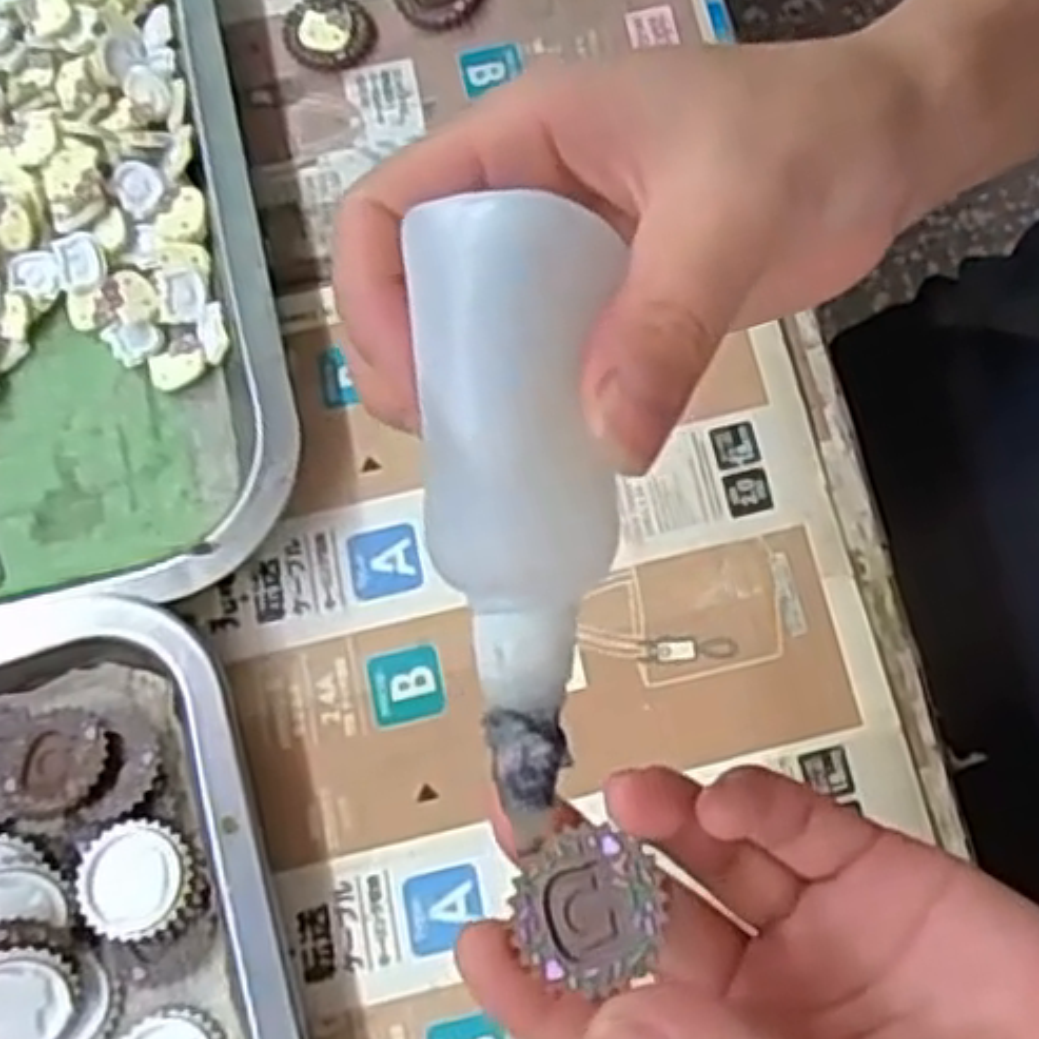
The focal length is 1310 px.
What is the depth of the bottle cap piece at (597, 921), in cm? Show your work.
Opposite edges: (589, 822), (589, 1000)
Physical size ~ 3.2 cm
Apparent size = 1000 - 822 = 178 px
Distance from the camera = focal length * physical size / apparent size = 1310 * 3.2 / 178 = 23.6 cm
